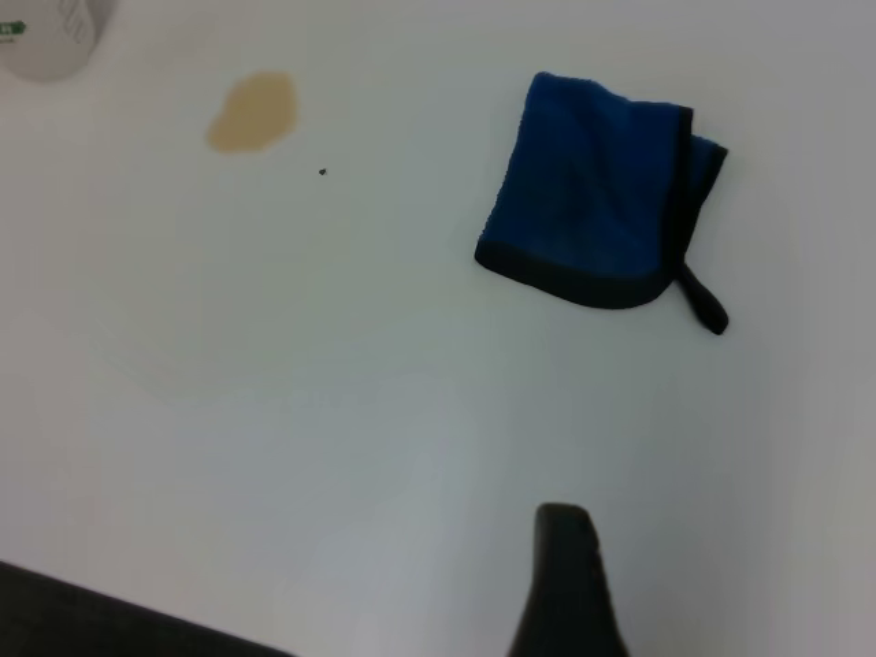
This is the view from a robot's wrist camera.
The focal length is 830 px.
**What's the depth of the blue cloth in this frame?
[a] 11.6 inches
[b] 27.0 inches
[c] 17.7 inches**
[c]

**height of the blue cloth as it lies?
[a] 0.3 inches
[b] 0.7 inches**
[b]

